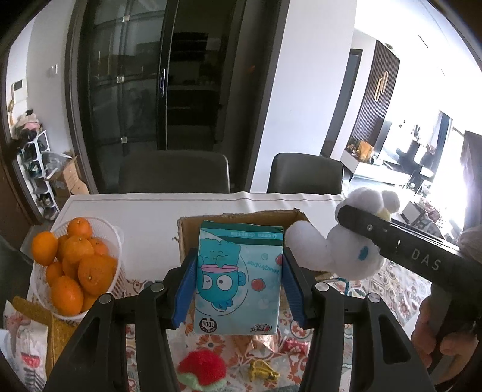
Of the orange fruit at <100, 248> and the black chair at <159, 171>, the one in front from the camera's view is the orange fruit.
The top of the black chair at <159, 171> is 10.9 cm above the table.
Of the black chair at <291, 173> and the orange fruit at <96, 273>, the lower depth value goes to the orange fruit.
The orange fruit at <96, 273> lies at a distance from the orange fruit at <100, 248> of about 11.9 cm.
